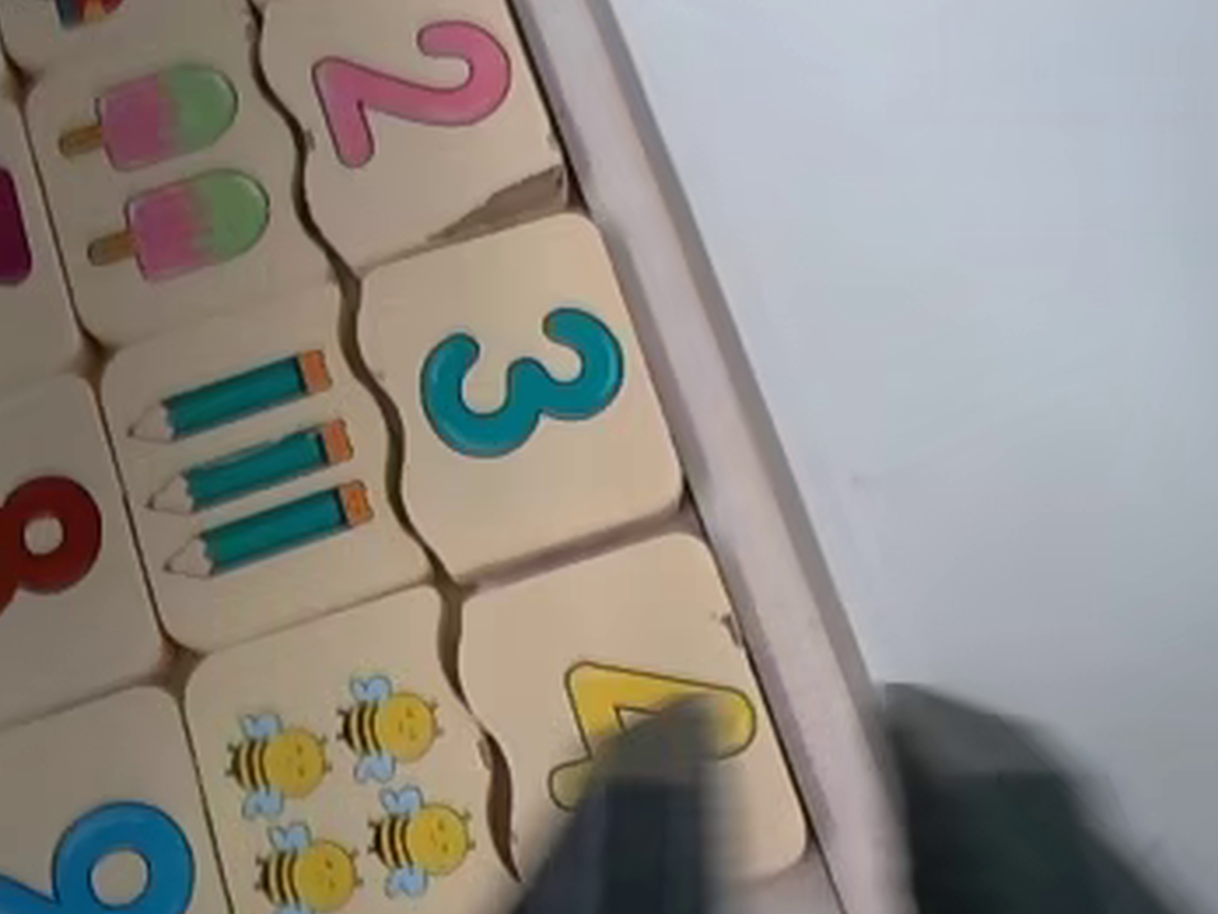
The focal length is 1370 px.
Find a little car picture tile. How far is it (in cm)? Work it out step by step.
Location: (337, 747)
Edge pixels: (217, 836), (485, 755)
Size in the image = sqrt((485 - 217)^2 + (836 - 755)^2) = 280 px
Actual size ≈ 2.7 cm
Depth = focal length * actual size / size in the image = 1370 * 2.7 / 280 = 13.2 cm
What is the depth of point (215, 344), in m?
0.143
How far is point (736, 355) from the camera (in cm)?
14.4
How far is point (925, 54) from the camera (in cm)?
15.2
